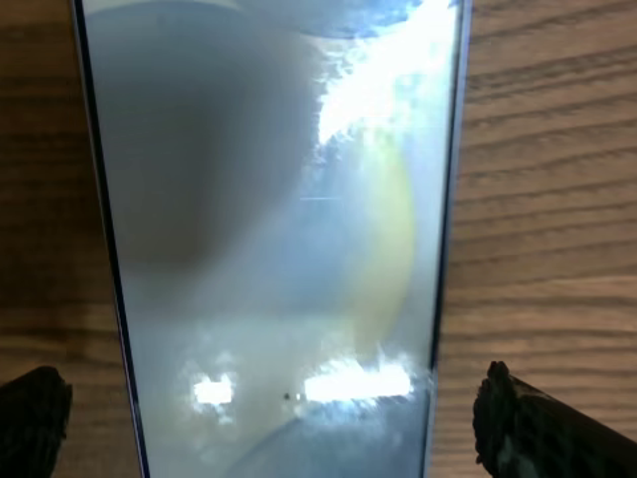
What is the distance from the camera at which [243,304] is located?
98 millimetres

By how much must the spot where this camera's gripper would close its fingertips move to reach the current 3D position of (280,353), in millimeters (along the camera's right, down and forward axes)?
(0, -7, 8)

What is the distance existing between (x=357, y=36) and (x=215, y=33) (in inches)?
1.08

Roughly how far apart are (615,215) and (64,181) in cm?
13.5

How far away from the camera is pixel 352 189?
9.4cm

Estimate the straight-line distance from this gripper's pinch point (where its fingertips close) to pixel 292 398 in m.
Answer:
0.013

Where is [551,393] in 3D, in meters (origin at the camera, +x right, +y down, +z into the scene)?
(0.067, 0.045, 0.131)

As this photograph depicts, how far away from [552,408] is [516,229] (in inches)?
1.87

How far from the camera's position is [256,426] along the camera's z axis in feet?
0.351

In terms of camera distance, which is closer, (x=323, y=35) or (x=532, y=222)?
(x=323, y=35)

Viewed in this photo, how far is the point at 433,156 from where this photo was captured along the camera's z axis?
94mm

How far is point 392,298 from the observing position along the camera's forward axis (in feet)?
0.338

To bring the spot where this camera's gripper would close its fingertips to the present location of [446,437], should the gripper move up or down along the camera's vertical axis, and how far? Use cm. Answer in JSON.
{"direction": "down", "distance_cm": 2.4}

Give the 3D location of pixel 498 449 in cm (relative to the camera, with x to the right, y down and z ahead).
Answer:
(3.8, 4.5, 9.5)

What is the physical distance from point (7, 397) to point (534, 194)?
122 millimetres

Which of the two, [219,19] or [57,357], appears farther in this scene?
[57,357]

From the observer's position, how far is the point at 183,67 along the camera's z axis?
82mm

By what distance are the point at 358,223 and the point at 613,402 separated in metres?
0.102

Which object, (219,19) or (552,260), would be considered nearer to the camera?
(219,19)

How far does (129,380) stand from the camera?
100 mm

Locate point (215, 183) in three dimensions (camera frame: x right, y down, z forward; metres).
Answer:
(-0.022, -0.012, 0.089)

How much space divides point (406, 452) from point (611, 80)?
0.104 meters

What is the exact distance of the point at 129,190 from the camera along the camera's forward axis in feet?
0.287

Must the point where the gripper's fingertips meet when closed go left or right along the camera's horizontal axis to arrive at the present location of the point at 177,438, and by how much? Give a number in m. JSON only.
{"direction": "left", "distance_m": 0.026}

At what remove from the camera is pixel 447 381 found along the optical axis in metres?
0.123
